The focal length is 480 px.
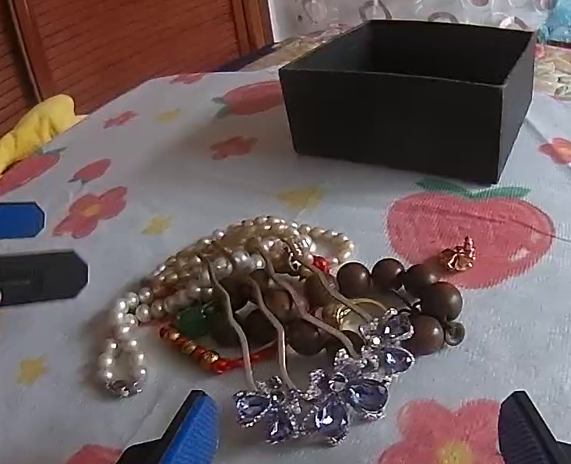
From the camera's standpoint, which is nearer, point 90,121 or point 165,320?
point 165,320

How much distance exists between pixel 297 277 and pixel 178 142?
0.211 meters

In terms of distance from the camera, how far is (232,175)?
29.3 cm

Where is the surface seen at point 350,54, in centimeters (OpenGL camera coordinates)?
(4.3, 12.8, -32.7)

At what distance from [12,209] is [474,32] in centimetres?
30.9

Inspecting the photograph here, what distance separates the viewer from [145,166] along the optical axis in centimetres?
33.2

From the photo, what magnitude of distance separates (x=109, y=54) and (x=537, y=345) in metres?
1.097

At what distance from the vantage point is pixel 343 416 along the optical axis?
0.445ft

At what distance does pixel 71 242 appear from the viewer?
0.273 meters

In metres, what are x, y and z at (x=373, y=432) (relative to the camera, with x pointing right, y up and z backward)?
(0.027, -0.063, -0.140)

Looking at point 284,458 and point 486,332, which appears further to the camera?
point 486,332

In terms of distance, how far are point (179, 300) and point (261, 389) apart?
0.231 ft

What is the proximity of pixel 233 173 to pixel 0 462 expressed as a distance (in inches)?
8.17

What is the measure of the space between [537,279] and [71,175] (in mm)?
334

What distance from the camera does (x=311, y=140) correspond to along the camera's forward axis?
0.931 feet

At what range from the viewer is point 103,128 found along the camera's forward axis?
42.8cm

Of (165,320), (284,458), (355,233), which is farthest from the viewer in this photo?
(355,233)

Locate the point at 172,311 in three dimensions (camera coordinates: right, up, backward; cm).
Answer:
(-4.8, -3.2, -19.8)

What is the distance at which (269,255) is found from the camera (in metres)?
0.185

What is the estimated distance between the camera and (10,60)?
823 mm

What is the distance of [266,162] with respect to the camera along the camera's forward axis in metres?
0.298

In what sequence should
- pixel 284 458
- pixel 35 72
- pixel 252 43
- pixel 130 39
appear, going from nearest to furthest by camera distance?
pixel 284 458 → pixel 35 72 → pixel 130 39 → pixel 252 43

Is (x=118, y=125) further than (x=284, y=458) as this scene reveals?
Yes
